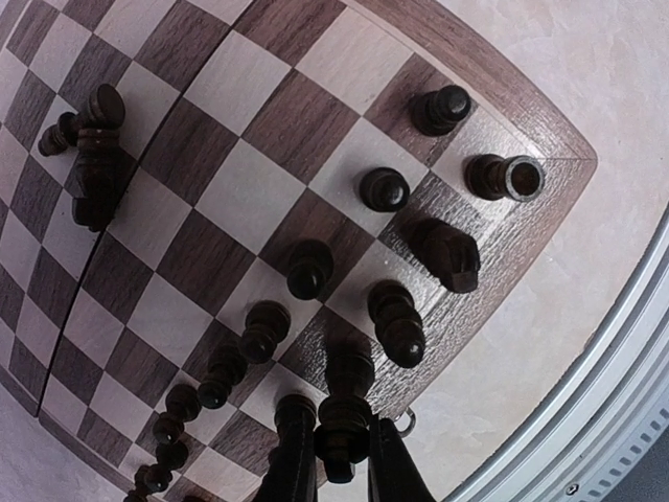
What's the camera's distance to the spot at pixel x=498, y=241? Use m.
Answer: The depth is 0.128 metres.
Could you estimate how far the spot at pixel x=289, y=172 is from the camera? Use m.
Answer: It's roughly 0.124 metres from the lens.
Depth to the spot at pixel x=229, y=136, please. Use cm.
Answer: The depth is 12.2 centimetres.
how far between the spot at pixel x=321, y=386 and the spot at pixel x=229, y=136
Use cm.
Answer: Estimated: 10.1 centimetres.
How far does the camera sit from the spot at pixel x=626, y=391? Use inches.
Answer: 6.5 inches, roughly.
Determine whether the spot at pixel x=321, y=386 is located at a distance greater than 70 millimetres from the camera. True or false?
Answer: True.
